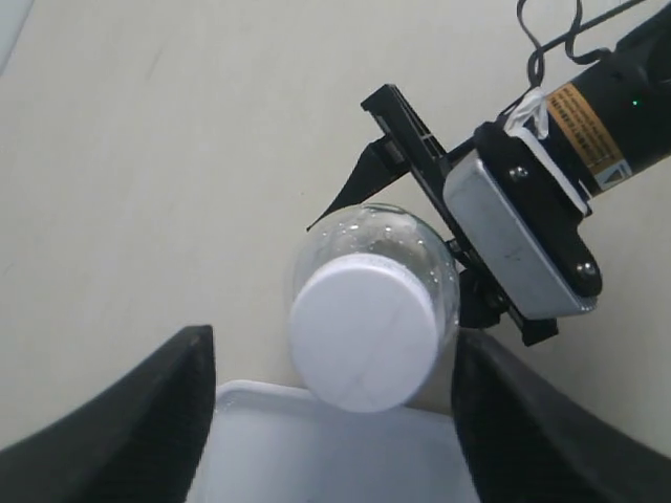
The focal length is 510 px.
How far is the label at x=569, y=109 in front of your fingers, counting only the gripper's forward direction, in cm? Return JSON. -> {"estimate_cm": 15.5}
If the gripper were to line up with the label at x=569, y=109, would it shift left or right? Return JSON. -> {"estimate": "right"}
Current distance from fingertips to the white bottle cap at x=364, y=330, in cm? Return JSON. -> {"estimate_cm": 2.1}
